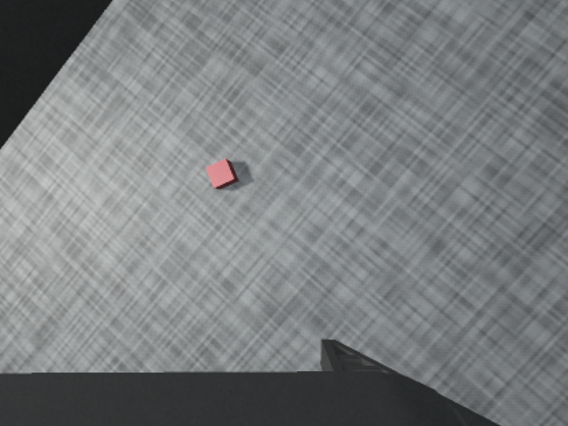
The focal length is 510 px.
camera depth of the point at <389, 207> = 412 mm
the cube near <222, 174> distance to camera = 413 mm
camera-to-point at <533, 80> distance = 401 mm
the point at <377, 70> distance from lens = 417 mm
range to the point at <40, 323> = 450 mm
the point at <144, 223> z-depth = 440 mm
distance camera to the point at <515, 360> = 396 mm
